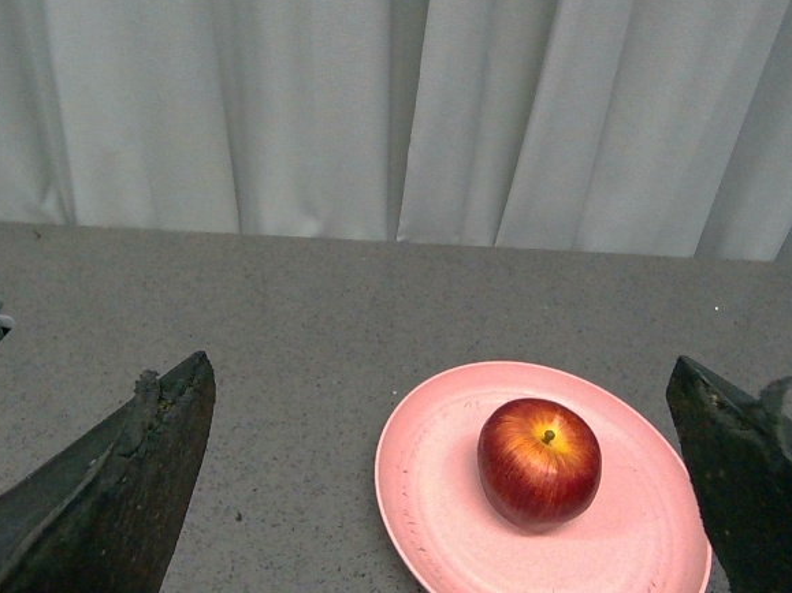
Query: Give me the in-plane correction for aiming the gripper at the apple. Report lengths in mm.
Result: Shift it 84 millimeters to the right and 202 millimeters down.
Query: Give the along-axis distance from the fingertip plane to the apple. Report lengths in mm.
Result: Estimated 154 millimeters.
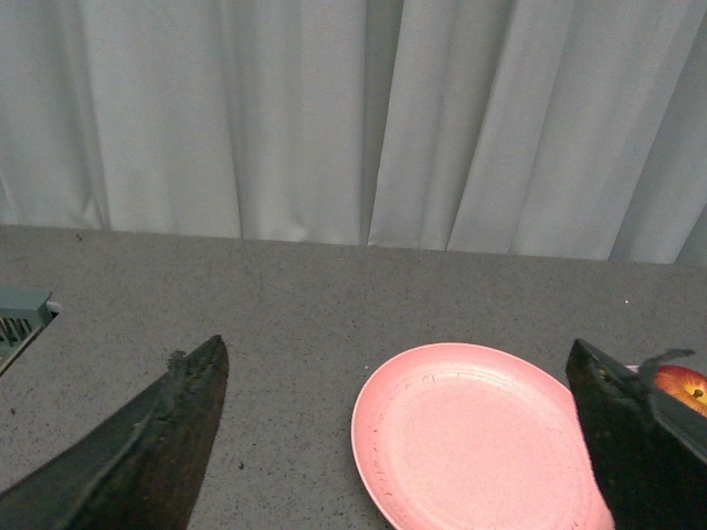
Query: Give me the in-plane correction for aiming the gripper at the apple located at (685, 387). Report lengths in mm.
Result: Shift it 280 millimeters to the right and 210 millimeters down.
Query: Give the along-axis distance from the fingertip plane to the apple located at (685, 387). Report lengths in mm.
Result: Estimated 200 millimeters.
